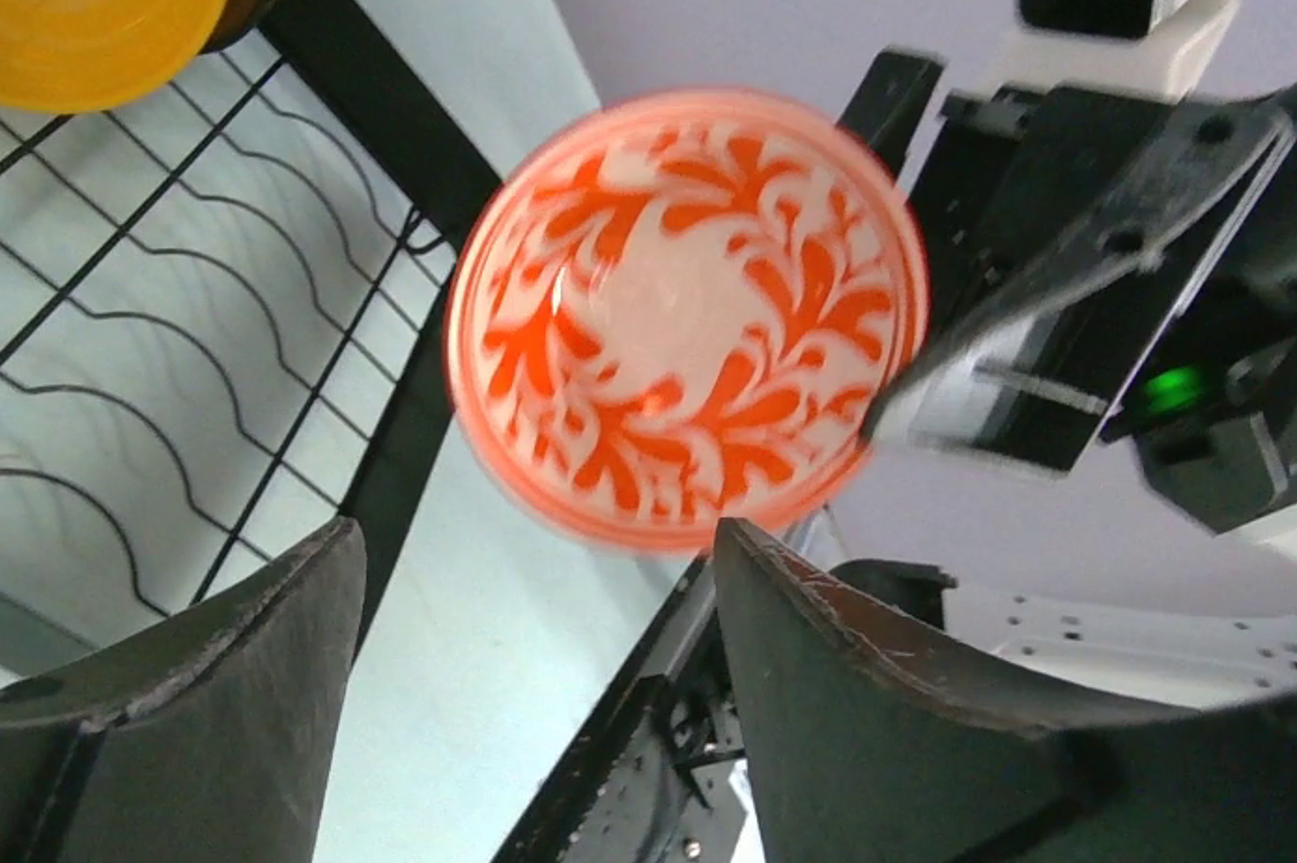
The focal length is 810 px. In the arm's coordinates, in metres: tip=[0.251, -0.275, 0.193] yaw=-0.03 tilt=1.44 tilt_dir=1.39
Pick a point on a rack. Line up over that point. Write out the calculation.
Rack: at (98, 318)
Going straight down, the gripper lands at: (131, 662)
Gap right in the picture ≈ -0.039 m
Gap up in the picture ≈ 0.106 m
Picture right, in the arm's axes = (cos(yaw), sin(yaw)) = (cos(-0.03), sin(-0.03)) = (1.000, -0.030)
Picture up, in the arm's axes = (-sin(yaw), cos(yaw)) = (0.030, 1.000)
Move = gap right · picture right + gap up · picture up = -0.039 · (1.000, -0.030) + 0.106 · (0.030, 1.000) = (-0.036, 0.107) m
New position = tip + move = (0.251, -0.275) + (-0.036, 0.107) = (0.215, -0.168) m
Length of the move = √((-0.036)² + 0.107²) = 0.113 m
Lined up before moving (within 0.02 m)? 0.113 ≥ 0.02, so no
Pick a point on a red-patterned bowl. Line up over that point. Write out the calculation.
Red-patterned bowl: at (686, 314)
Going straight down, the gripper lands at: (131, 662)
Gap right in the picture ≈ 0.047 m
Gap up in the picture ≈ 0.071 m
Picture right, in the arm's axes = (cos(yaw), sin(yaw)) = (cos(-0.03), sin(-0.03)) = (1.000, -0.030)
Picture up, in the arm's axes = (-sin(yaw), cos(yaw)) = (0.030, 1.000)
Move = gap right · picture right + gap up · picture up = 0.047 · (1.000, -0.030) + 0.071 · (0.030, 1.000) = (0.049, 0.070) m
New position = tip + move = (0.251, -0.275) + (0.049, 0.070) = (0.300, -0.205) m
Length of the move = √(0.049² + 0.070²) = 0.085 m
Lined up before moving (within 0.02 m)? 0.085 ≥ 0.02, so no
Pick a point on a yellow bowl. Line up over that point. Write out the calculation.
Yellow bowl: at (81, 47)
Going straight down, the gripper lands at: (131, 662)
Gap right in the picture ≈ -0.075 m
Gap up in the picture ≈ 0.180 m
Picture right, in the arm's axes = (cos(yaw), sin(yaw)) = (cos(-0.03), sin(-0.03)) = (1.000, -0.030)
Picture up, in the arm's axes = (-sin(yaw), cos(yaw)) = (0.030, 1.000)
Move = gap right · picture right + gap up · picture up = -0.075 · (1.000, -0.030) + 0.180 · (0.030, 1.000) = (-0.070, 0.182) m
New position = tip + move = (0.251, -0.275) + (-0.070, 0.182) = (0.181, -0.093) m
Length of the move = √((-0.070)² + 0.182²) = 0.195 m
Lined up before moving (within 0.02 m)? 0.195 ≥ 0.02, so no
